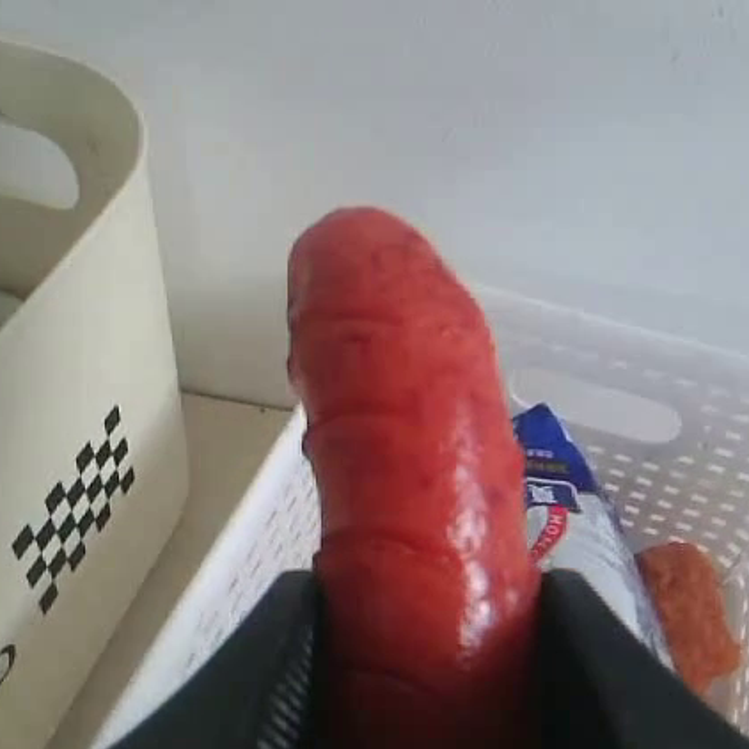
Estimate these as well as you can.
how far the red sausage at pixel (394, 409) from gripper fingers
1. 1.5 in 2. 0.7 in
1.
